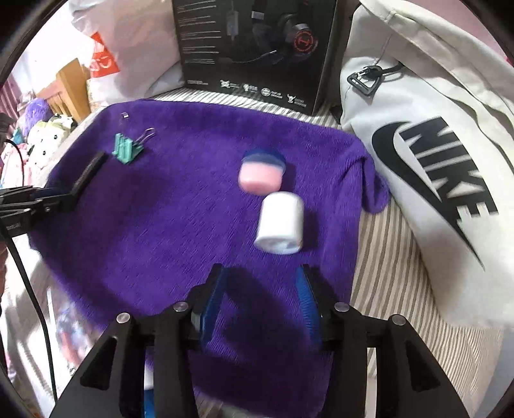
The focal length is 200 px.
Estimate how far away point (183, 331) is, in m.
0.06
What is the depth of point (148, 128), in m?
0.19
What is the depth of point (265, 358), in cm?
10.3
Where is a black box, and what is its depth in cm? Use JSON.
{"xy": [270, 51], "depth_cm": 16.4}
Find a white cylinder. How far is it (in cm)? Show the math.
Pixel: (281, 222)
Opposite edges: (259, 218), (302, 227)
Size in pixels = sqrt((302 - 259)^2 + (227 - 218)^2) = 44 px
True size: about 2.8 cm
Depth = focal length * true size / size in pixels = 200 * 2.8 / 44 = 12.7 cm
